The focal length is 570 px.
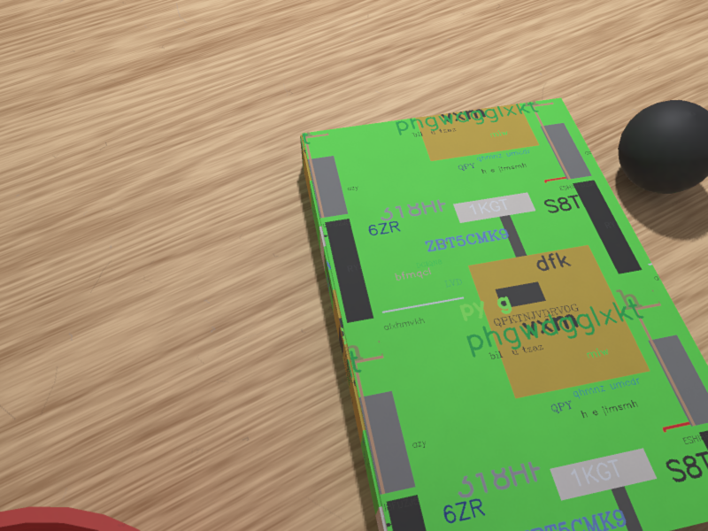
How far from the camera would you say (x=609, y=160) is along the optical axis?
0.945ft

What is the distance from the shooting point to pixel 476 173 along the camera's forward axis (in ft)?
0.832

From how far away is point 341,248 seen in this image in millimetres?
232

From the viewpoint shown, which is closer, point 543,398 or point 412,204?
point 543,398

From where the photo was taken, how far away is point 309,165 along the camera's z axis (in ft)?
0.832

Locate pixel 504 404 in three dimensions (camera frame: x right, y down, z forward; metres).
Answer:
(0.053, 0.049, 0.200)

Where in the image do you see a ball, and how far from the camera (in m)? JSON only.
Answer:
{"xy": [665, 147], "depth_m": 0.247}

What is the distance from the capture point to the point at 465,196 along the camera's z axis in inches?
9.71

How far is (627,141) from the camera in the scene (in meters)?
0.261

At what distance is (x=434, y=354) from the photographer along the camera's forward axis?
20.9 centimetres

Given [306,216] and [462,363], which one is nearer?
[462,363]

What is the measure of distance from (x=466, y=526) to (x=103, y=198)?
0.212 m

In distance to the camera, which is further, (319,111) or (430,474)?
(319,111)

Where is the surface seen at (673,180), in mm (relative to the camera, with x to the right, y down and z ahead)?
(143, -38, 252)

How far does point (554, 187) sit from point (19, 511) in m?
0.224

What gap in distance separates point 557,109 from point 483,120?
3.8 centimetres

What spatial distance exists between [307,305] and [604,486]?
129 mm

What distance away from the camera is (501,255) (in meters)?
0.232
